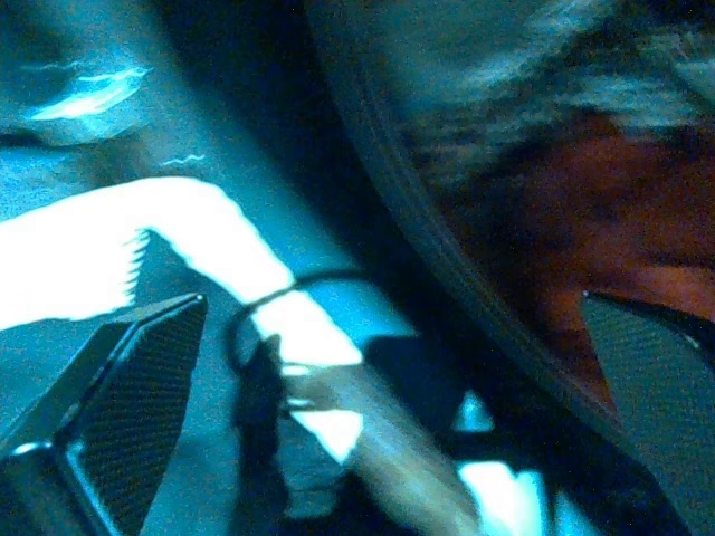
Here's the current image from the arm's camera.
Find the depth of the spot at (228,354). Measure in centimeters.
18.9

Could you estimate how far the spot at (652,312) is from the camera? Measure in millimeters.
84

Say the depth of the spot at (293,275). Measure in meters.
0.203

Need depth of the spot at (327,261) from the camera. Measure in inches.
8.0

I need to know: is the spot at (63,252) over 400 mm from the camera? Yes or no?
no

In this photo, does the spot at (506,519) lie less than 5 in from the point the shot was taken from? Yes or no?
no

